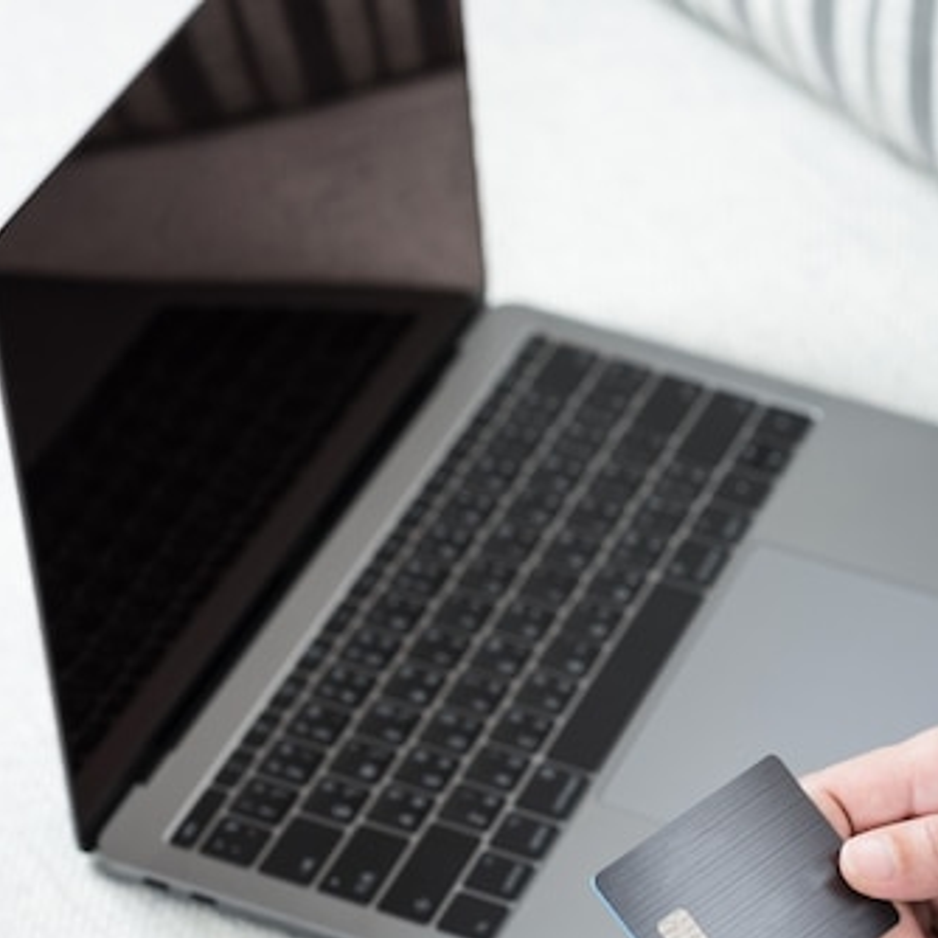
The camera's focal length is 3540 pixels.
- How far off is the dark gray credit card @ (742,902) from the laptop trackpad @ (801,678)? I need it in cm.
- About 21.2 cm
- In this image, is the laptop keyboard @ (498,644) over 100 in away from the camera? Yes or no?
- No
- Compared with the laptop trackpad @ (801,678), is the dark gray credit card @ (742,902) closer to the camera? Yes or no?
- Yes
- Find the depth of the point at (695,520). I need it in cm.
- About 117.5 cm
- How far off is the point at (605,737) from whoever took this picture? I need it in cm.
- About 109.9 cm
